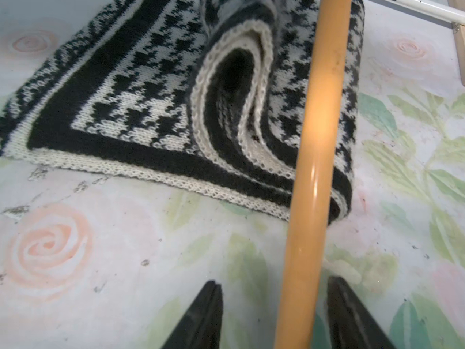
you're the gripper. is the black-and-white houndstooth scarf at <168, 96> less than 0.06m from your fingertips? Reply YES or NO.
NO
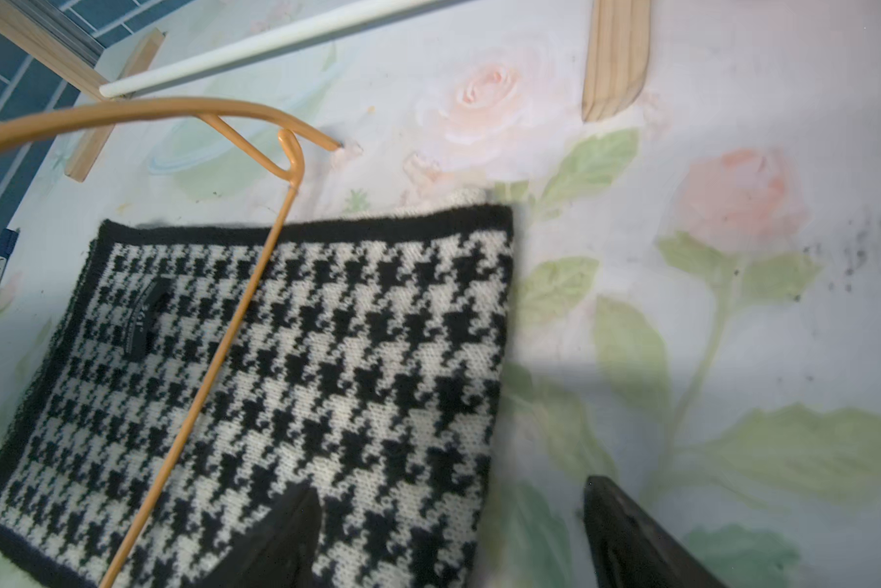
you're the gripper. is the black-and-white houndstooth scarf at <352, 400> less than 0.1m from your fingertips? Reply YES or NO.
YES
